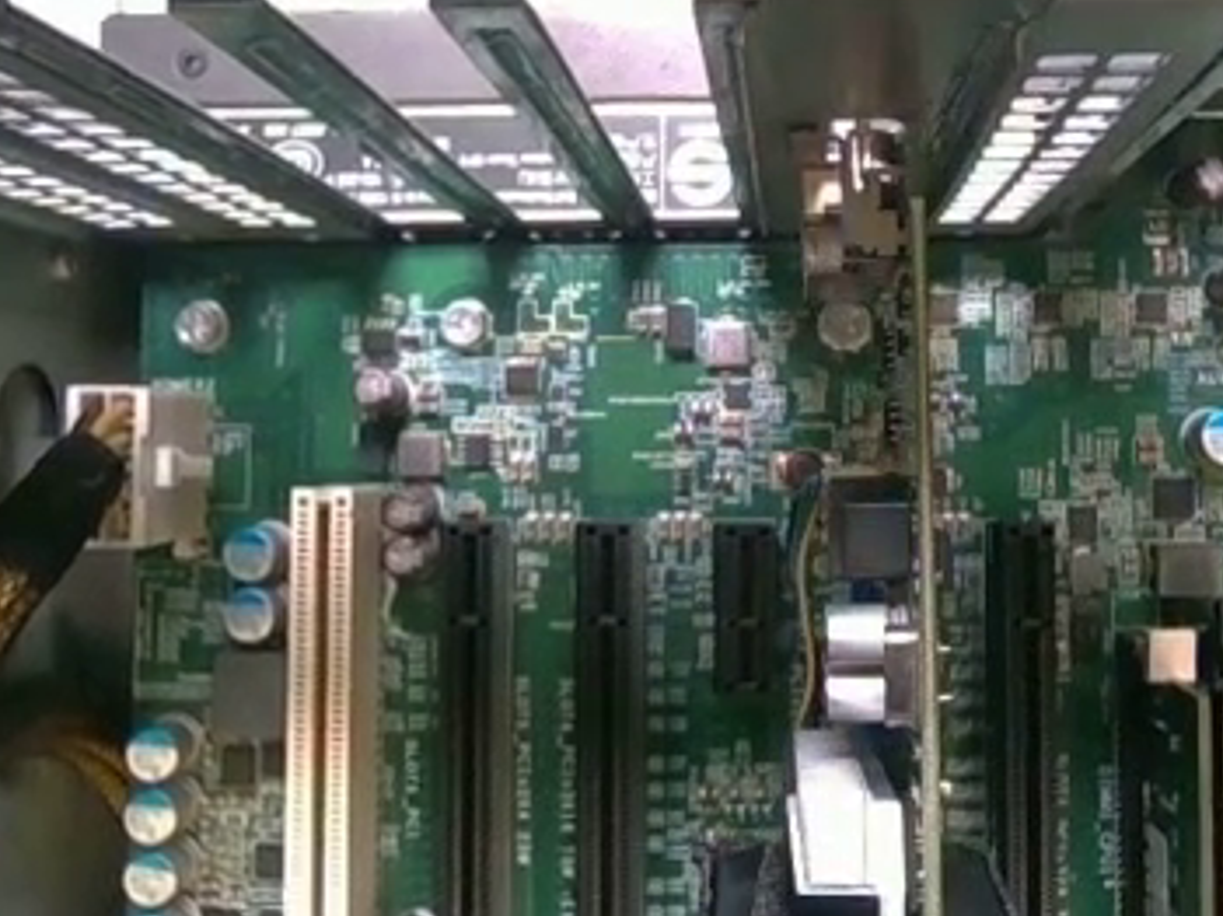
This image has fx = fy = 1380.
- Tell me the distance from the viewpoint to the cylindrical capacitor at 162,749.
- 20.4 centimetres
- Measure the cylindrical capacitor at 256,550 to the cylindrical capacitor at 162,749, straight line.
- 3.3 centimetres
